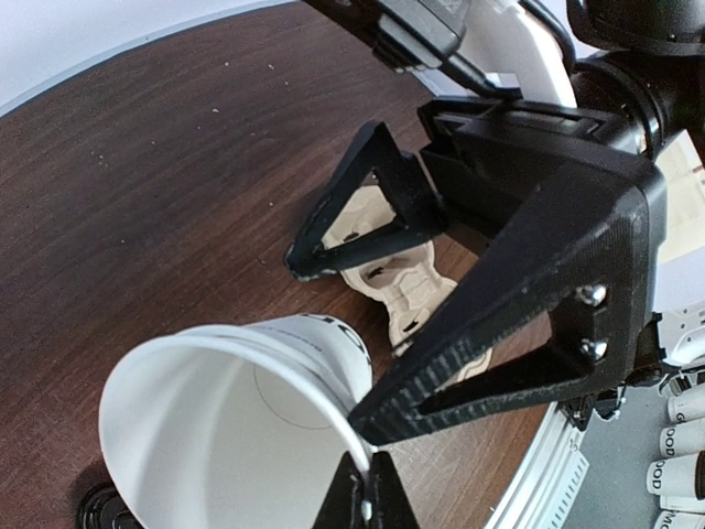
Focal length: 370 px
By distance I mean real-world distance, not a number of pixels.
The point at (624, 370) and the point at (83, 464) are 34.3 centimetres apart.
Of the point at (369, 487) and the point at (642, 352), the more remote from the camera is the point at (642, 352).
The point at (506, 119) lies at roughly 10.0 centimetres from the camera.
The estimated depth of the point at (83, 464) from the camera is 21.0 centimetres.
